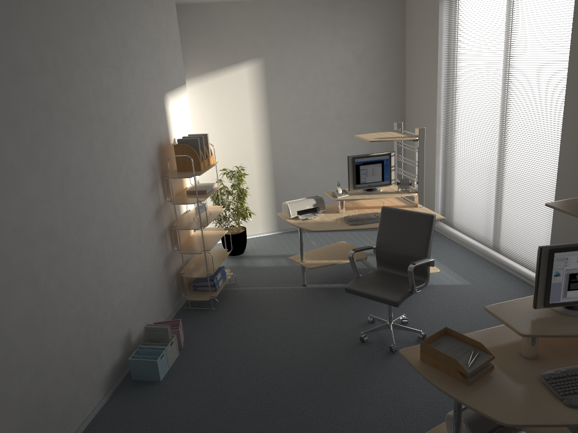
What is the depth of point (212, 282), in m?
5.198
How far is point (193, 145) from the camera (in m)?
4.755
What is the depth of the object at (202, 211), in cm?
498.5
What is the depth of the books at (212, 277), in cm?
521.9
